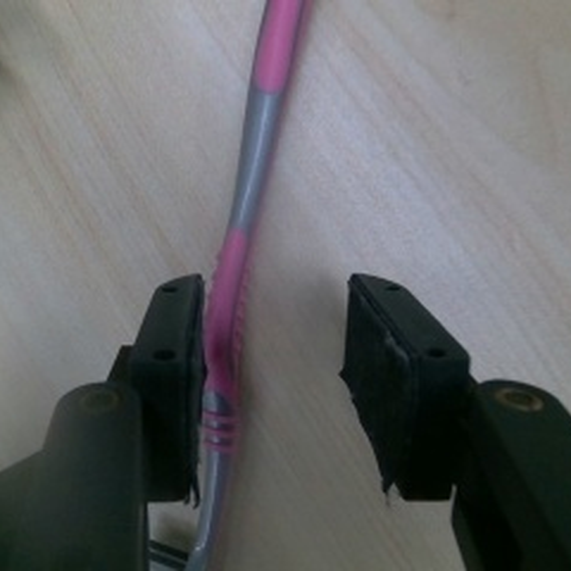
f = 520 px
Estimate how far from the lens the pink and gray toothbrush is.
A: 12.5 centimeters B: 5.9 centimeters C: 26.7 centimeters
A
